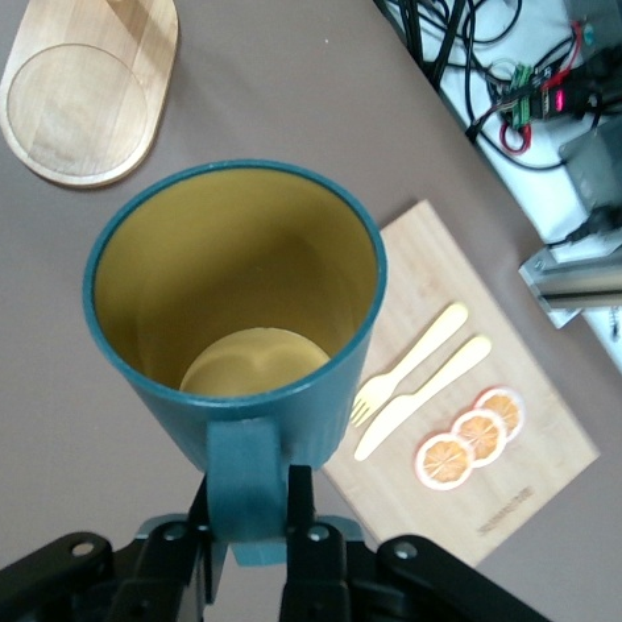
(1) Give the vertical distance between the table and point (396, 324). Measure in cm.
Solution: approximately 1.6 cm
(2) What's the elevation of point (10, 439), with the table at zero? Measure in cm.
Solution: approximately 0.0 cm
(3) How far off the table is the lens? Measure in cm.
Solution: approximately 49.1 cm
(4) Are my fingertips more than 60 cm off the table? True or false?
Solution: false
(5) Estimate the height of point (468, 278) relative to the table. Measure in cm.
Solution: approximately 1.5 cm
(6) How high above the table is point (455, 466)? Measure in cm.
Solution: approximately 1.9 cm
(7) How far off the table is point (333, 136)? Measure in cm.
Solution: approximately 0.0 cm
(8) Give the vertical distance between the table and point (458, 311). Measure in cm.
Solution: approximately 2.2 cm
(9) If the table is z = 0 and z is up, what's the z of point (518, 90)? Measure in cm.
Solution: approximately 1.7 cm
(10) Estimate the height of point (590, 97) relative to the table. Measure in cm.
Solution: approximately 1.5 cm
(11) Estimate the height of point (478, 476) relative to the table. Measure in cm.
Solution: approximately 1.5 cm
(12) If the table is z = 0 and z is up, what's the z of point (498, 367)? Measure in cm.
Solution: approximately 1.6 cm
